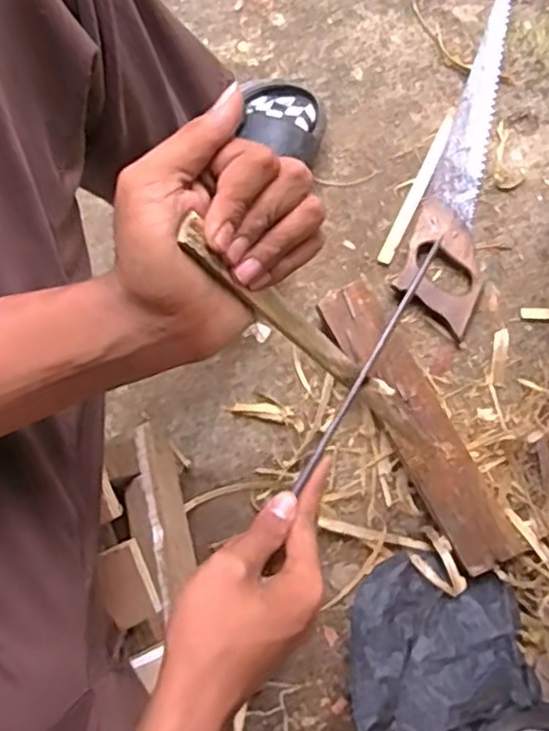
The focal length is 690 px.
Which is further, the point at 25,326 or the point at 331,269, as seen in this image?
the point at 331,269

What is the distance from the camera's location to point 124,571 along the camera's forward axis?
551mm

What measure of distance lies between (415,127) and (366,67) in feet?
0.34

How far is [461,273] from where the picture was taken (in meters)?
0.77

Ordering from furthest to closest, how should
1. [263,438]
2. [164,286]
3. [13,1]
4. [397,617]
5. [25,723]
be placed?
[263,438] → [397,617] → [25,723] → [13,1] → [164,286]

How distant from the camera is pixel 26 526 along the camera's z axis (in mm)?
411

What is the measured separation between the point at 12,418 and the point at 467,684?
51.6cm

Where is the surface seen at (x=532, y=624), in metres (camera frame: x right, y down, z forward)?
(0.262, 0.258, 0.706)

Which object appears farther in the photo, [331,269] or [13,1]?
[331,269]

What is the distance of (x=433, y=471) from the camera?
2.310ft

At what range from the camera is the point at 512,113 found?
30.53 inches

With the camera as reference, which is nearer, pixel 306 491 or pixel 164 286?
pixel 164 286

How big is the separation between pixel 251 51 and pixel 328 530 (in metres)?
0.59

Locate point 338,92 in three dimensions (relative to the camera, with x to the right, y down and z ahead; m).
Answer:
(0.080, -0.341, 0.824)

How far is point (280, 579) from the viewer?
41.8 centimetres

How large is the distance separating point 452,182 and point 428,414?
0.889 ft

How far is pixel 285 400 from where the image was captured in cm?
79.6

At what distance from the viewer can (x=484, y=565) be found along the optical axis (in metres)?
0.70

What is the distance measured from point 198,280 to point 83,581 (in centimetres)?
21.8

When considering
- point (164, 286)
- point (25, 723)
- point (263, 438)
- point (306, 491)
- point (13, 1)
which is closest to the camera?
point (164, 286)

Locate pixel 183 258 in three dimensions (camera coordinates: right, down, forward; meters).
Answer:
(-0.037, -0.046, 0.296)

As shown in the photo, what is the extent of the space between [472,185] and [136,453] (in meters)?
0.47

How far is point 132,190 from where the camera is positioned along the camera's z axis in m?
0.29
